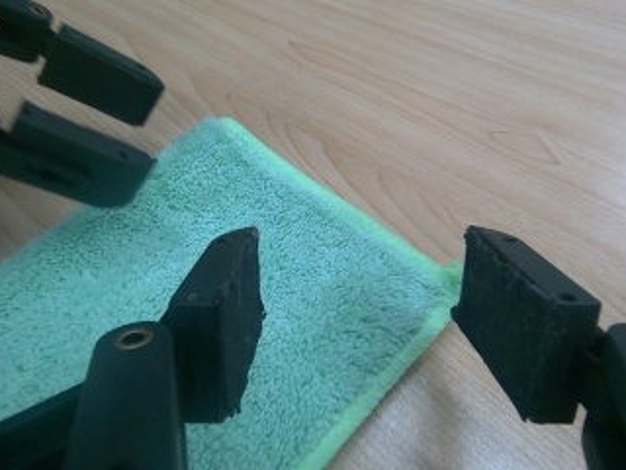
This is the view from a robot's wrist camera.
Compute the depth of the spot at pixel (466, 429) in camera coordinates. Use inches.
approx. 4.6 inches

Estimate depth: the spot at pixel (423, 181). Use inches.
approx. 6.8 inches

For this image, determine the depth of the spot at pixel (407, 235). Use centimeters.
approx. 15.7 centimeters

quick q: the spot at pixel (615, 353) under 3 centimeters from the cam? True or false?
false

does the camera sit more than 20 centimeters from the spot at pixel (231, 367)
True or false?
false

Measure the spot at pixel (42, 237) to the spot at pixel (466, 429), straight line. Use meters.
approx. 0.151 meters

